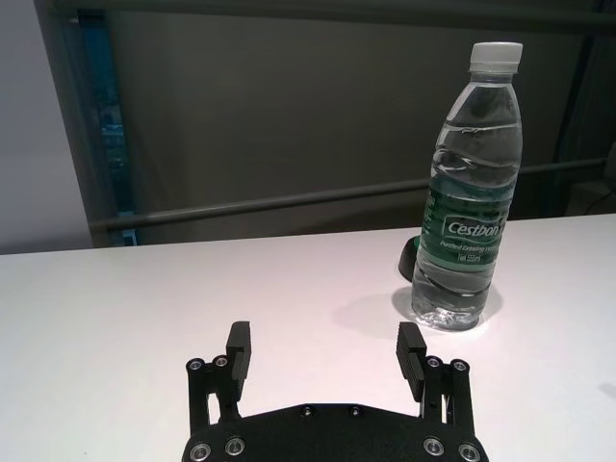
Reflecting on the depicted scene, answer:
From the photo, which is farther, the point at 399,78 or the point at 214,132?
the point at 399,78

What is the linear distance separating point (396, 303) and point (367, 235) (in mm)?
159

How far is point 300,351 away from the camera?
0.309m

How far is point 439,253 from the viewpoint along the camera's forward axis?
312 mm

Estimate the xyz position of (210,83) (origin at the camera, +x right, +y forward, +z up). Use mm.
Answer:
(-202, 802, 314)

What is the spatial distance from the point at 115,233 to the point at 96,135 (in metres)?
0.195

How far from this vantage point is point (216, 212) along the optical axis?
723 millimetres

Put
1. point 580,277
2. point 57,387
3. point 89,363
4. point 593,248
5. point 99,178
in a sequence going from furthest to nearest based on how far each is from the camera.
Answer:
point 99,178, point 593,248, point 580,277, point 89,363, point 57,387

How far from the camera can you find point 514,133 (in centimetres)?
26.0

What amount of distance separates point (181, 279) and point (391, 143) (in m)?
0.745

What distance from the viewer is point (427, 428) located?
0.333ft

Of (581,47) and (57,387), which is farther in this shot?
(581,47)

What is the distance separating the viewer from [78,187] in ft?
1.530

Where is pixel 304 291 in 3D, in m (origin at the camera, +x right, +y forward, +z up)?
(0.000, 0.392, -0.063)

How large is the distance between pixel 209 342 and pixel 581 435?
0.892ft

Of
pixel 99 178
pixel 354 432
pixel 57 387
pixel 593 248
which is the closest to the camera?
pixel 354 432

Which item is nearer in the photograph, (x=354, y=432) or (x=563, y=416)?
(x=354, y=432)

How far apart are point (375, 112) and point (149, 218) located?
0.598 meters

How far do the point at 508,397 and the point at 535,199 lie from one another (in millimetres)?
1155

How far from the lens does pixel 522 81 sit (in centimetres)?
104.3

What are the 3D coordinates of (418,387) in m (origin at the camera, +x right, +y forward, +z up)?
(0.042, 0.139, -0.058)

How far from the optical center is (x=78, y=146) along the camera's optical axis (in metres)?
0.512

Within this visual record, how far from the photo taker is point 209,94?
0.810 metres
